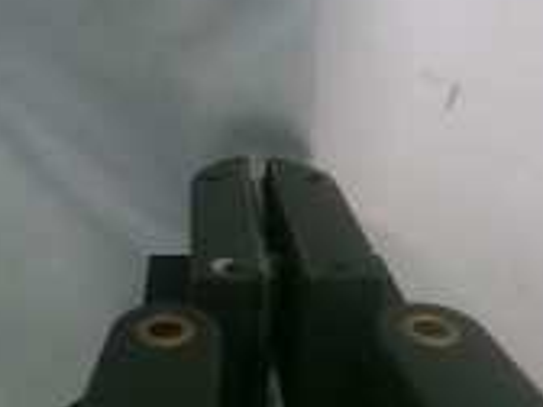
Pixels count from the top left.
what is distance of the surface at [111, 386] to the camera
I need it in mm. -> 60 millimetres.
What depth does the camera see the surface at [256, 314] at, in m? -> 0.076 metres.
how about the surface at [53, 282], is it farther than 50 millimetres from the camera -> Yes.
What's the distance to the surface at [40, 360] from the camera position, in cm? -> 10.0 centimetres.
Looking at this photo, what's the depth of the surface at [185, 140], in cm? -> 11.2 centimetres.
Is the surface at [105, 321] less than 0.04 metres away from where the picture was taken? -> No.
